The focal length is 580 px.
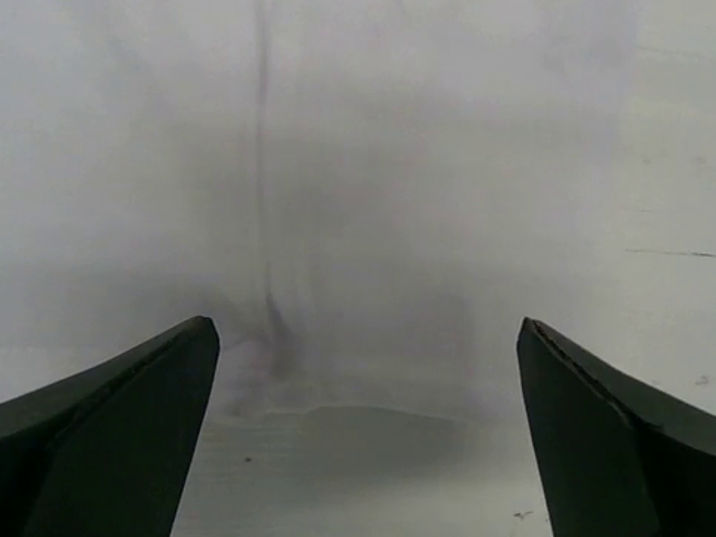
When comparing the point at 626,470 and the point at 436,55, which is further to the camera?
the point at 436,55

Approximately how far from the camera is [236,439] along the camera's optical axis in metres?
0.203

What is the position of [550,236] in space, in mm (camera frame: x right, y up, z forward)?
(63, 10, 187)

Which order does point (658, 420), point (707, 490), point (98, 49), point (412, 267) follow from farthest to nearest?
point (412, 267), point (98, 49), point (658, 420), point (707, 490)

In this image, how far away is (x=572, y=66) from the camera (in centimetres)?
16.9

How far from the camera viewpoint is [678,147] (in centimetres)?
18.1

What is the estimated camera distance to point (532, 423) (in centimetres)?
14.1

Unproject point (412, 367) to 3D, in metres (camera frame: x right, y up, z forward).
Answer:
(0.019, -0.034, 0.199)

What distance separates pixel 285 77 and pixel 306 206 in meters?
0.037

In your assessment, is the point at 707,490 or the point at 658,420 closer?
the point at 707,490

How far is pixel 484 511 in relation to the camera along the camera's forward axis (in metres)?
0.225

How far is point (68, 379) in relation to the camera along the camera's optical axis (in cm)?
10.4

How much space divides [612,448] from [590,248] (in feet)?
0.374

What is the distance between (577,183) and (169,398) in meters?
0.136

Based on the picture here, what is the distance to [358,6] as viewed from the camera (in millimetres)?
159

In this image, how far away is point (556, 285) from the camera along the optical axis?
0.635ft

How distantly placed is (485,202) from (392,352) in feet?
0.193

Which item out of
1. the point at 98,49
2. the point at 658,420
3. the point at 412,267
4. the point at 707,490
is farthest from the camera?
the point at 412,267

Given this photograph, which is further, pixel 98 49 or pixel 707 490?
pixel 98 49

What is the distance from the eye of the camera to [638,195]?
0.185 metres

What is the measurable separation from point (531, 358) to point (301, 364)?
0.270ft

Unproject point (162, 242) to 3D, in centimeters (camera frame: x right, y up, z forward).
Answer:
(-5.8, 0.8, 17.6)

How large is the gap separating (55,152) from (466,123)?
11.7 cm
